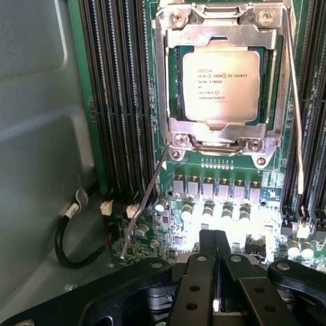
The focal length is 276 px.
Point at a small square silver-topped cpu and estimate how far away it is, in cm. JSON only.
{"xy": [222, 84], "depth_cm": 15.5}
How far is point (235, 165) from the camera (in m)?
0.184
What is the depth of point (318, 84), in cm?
14.9
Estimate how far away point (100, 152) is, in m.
0.201
